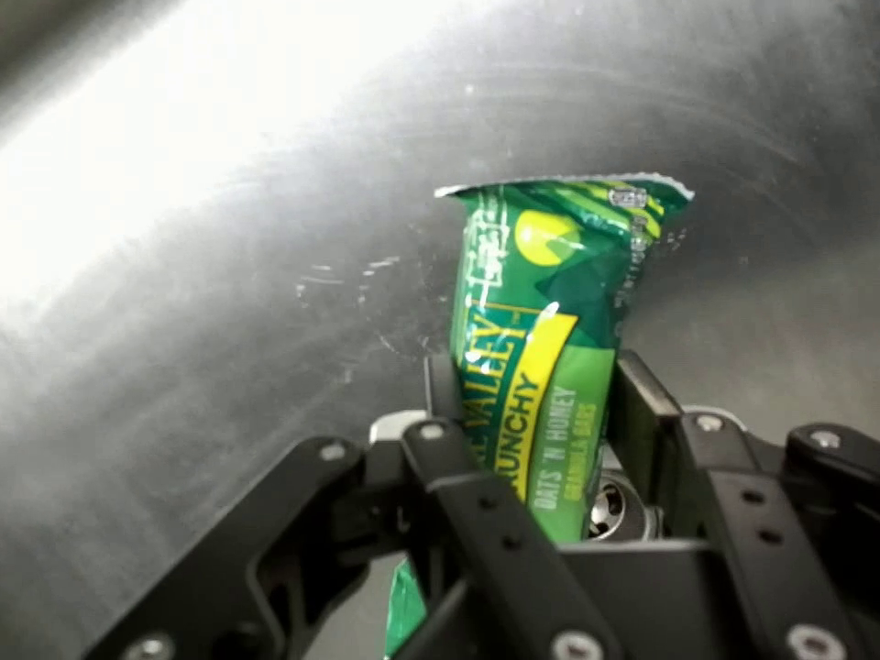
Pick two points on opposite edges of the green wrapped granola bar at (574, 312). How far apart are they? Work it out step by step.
Real size ≈ 7.6 cm
Edges: (563, 179), (592, 505)
Size in the image = √((592 − 563)² + (505 − 179)²) = 327 px
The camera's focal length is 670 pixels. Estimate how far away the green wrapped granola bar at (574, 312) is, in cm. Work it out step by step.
Distance = focal length × real size ÷ size in the image = 670 × 7.6 ÷ 327 = 15.6 cm
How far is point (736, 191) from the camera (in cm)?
20.5
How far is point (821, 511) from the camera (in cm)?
11.7
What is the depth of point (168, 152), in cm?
20.9
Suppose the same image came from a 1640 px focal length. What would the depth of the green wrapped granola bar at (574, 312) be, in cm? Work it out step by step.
Distance = focal length × real size ÷ size in the image = 1640 × 7.6 ÷ 327 = 38.1 cm
